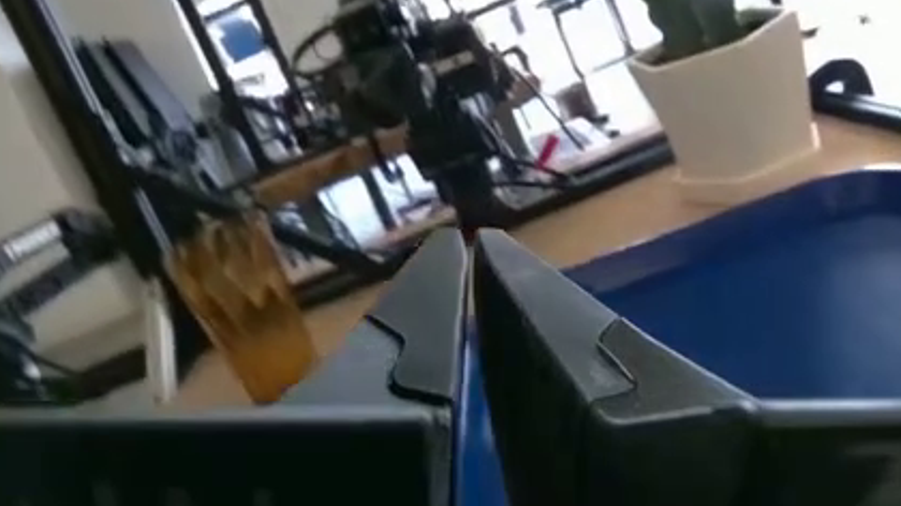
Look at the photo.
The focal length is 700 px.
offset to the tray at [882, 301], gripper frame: Right: 25.5 centimeters, down: 16.3 centimeters and forward: 24.5 centimeters
